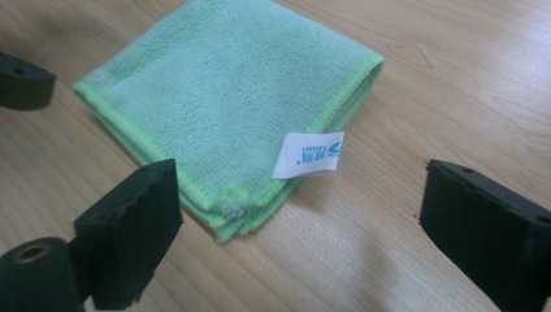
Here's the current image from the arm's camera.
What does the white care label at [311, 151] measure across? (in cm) 1.9 cm
